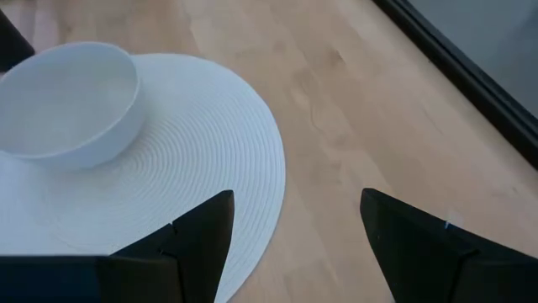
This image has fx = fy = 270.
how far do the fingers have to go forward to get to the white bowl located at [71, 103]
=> 235 millimeters
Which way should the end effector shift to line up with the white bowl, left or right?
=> Left
